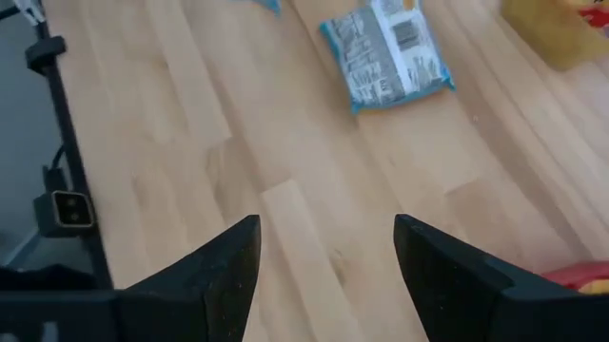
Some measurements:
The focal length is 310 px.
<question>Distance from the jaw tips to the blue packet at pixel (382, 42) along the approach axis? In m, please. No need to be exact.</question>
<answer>0.26</answer>
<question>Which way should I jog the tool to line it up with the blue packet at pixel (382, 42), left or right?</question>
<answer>right</answer>
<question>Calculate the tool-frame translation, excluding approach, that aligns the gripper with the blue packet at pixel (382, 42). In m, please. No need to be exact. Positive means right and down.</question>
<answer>(0.07, -0.07)</answer>
